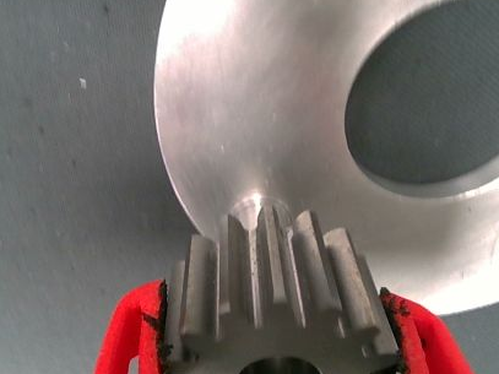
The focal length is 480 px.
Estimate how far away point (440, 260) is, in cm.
13.7
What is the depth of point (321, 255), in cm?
8.2
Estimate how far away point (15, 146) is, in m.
0.120
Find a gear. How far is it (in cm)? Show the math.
Location: (281, 340)
Edges: (166, 340), (382, 309)
Apparent size = √((382 − 166)² + (340 − 309)²) = 218 px
True size ≈ 3.6 cm
Distance = focal length × true size ÷ apparent size = 480 × 3.6 ÷ 218 = 7.9 cm
